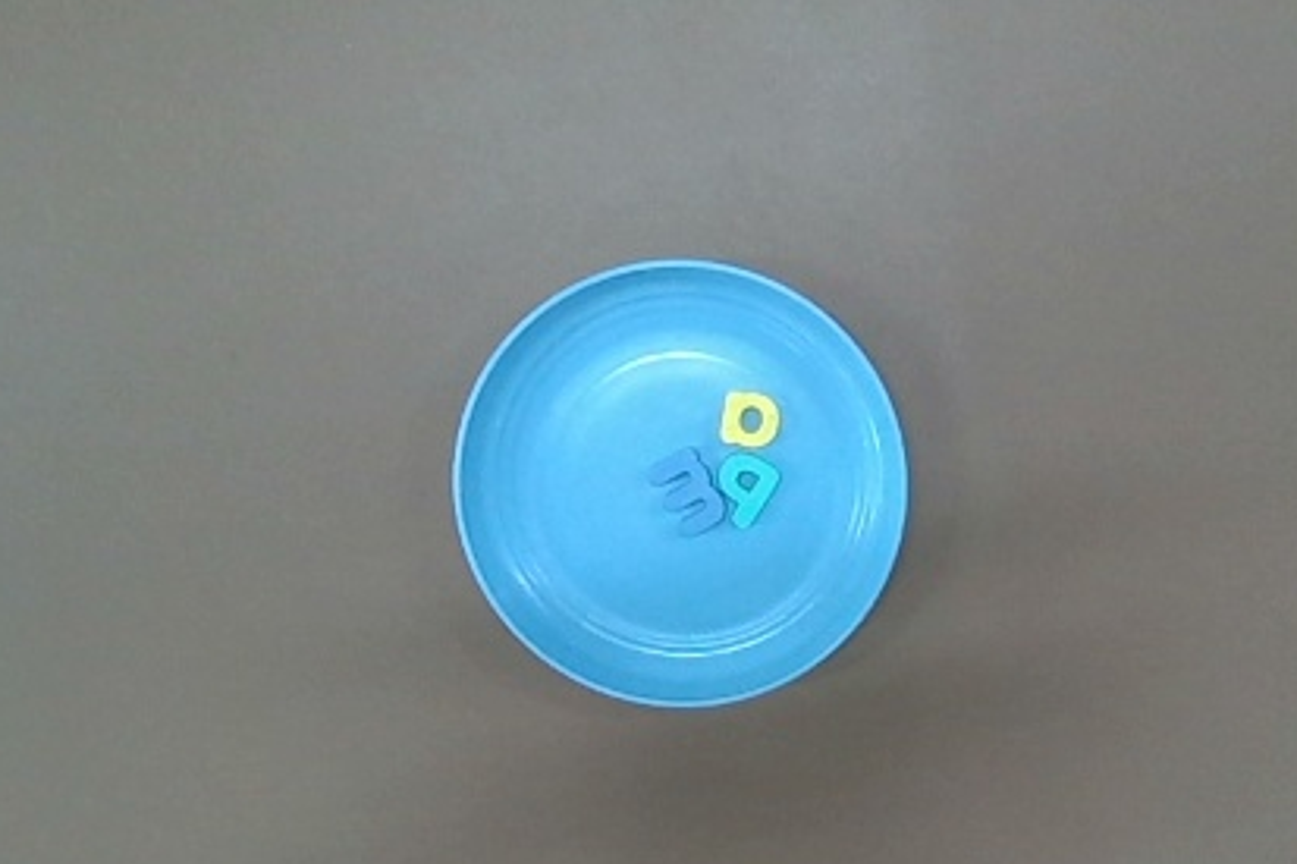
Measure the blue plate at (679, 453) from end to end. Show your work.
Physical size ≈ 19.6 cm
Edge pixels: (521, 323), (841, 643)
Size in pixels = √((841 - 521)² + (643 - 323)²) = 453 px
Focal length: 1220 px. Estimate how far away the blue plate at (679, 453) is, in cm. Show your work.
Distance from the camera = focal length · physical size / size in pixels = 1220 · 19.6 / 453 = 52.8 cm
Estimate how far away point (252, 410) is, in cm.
53.9
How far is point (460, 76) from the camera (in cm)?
51.4
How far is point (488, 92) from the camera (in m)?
0.516
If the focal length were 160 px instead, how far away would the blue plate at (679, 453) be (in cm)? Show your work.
Distance from the camera = focal length · physical size / size in pixels = 160 · 19.6 / 453 = 6.9 cm
